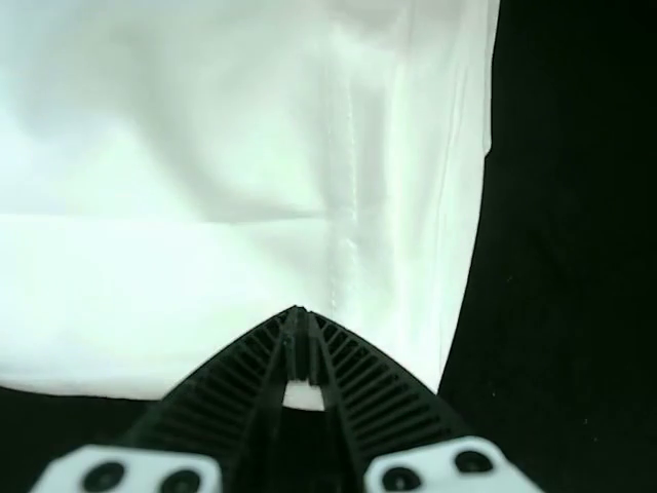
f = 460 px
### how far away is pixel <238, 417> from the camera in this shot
9.0 cm

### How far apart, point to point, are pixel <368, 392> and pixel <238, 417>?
2.6 cm

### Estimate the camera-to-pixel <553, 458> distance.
17.9 cm

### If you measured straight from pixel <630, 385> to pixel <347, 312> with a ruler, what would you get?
11.2 cm

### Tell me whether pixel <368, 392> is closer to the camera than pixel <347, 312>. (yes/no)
yes

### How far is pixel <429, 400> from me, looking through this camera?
9.3 cm

